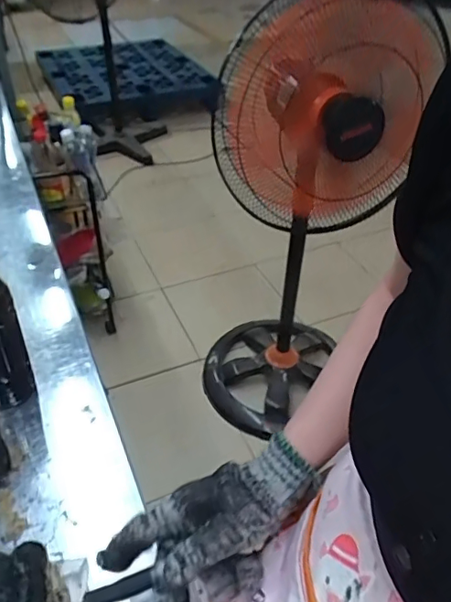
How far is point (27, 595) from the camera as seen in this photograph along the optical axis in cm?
38.7

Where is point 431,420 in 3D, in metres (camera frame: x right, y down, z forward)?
(0.102, 0.059, 0.256)

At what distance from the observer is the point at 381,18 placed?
891 mm

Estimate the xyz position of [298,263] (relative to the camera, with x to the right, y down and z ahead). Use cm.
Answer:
(18.3, -9.3, 128.9)

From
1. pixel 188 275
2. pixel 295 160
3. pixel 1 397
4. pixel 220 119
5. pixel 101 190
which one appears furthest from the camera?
pixel 188 275

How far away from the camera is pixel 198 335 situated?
1895mm

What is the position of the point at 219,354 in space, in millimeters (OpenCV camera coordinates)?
(-21, 173, 1677)

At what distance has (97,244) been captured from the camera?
1478 millimetres

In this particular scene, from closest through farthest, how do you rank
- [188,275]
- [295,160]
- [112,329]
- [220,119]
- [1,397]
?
[1,397] < [220,119] < [295,160] < [112,329] < [188,275]

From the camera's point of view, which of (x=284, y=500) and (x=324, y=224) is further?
(x=324, y=224)

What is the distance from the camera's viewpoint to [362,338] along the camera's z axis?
1.478 feet

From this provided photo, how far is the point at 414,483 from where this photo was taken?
0.251 m

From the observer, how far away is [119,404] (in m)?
1.528

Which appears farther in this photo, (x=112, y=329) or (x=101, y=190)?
(x=112, y=329)

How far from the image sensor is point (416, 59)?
0.934 m

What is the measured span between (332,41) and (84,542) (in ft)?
2.732

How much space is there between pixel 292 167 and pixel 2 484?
76.6 cm

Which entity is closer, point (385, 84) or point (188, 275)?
point (385, 84)

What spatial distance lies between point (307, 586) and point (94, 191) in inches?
48.78

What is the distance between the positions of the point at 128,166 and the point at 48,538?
213.6 centimetres

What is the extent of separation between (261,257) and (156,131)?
1.189 metres

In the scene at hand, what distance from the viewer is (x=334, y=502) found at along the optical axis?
1.287 ft

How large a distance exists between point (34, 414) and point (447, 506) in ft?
1.643
